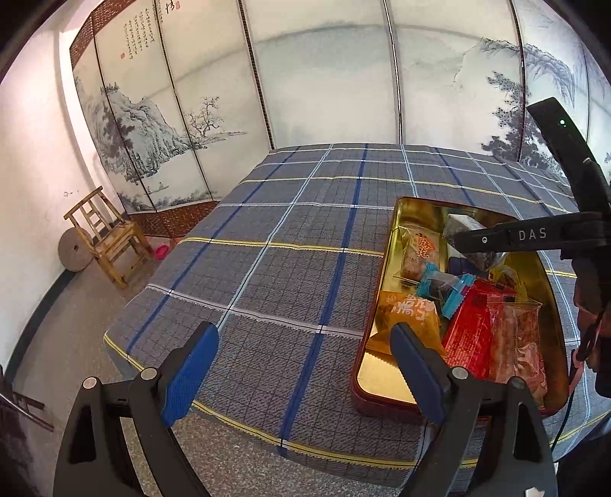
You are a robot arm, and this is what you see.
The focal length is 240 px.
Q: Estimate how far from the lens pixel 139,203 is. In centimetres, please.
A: about 137.4 cm
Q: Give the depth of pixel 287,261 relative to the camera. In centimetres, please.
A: about 28.4 cm
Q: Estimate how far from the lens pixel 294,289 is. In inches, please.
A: about 9.8 in
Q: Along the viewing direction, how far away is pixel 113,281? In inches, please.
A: about 55.3 in
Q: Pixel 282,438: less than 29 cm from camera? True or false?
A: true
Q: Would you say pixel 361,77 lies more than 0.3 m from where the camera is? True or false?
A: true
